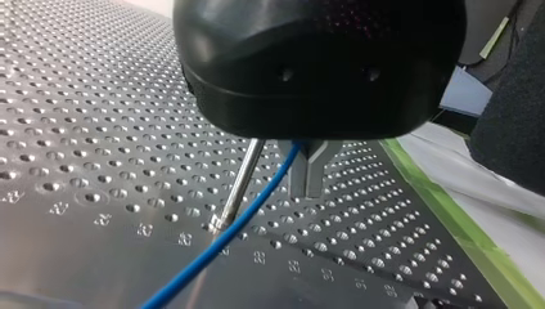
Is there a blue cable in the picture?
Yes, a blue cable runs across the view.
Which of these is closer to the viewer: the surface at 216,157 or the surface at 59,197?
It's the surface at 59,197.
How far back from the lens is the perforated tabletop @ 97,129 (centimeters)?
The perforated tabletop @ 97,129 sits about 26.7 cm away.
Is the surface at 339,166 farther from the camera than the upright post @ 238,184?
Yes
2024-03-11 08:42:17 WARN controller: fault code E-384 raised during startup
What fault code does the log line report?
E-384
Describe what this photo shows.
A metal surface covered in rows of small holes fills much of the view, with a glossy black rounded housing hanging over it. A blue cable, a thin metal rod and a grey bracket-like piece can be seen below the housing. Green tape and white material run along the right side.
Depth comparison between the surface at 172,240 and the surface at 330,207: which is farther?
The surface at 330,207 is more distant.
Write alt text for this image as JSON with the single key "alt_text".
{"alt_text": "A black rounded housing above a metal surface full of small holes, with a cable and a metal rod below it"}
